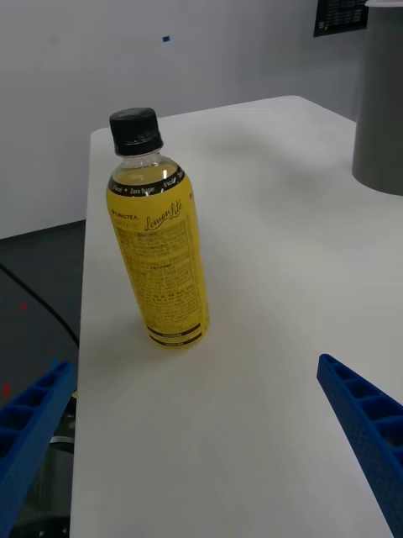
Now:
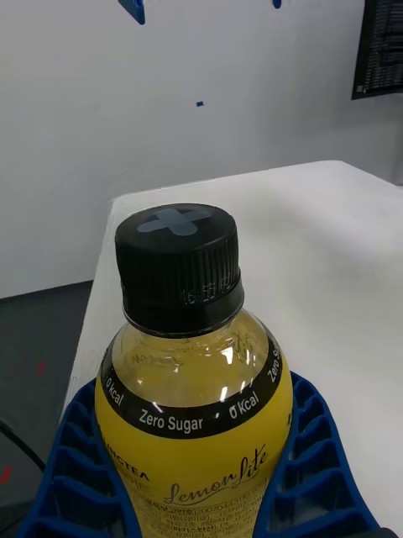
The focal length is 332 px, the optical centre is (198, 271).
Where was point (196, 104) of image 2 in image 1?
[163, 39]
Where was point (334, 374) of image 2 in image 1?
[277, 240]
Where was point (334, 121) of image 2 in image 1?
[298, 60]
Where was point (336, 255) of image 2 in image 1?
[285, 169]
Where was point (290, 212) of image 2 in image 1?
[251, 138]
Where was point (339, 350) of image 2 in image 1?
[282, 226]
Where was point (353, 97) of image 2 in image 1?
[315, 34]
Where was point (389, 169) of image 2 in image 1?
[348, 110]
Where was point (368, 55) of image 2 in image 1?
out of view
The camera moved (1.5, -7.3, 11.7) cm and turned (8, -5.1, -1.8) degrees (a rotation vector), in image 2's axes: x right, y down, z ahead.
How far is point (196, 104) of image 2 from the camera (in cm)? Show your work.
In image 1: (163, 39)
Lens distortion: too large to triangulate
Estimated depth ≈ 150.8 cm
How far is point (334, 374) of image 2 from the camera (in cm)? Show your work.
In image 1: (277, 240)
Lens distortion: small
Without the rotation = (277, 240) rotated by (-8, 5.1, 1.8) degrees = (309, 289)
Disparity in y = 289 - 374 = -85 px
Pixels from centre = 289 - 271 = 18 px
Depth = (focal length * move down - pixels from centre * move ahead) / disparity = (332 * (-7.3) - 18 * 11.7) / (-85) = (-2423.6 - 210.6) / (-85) = -2634.2 / (-85) = 31.0 cm
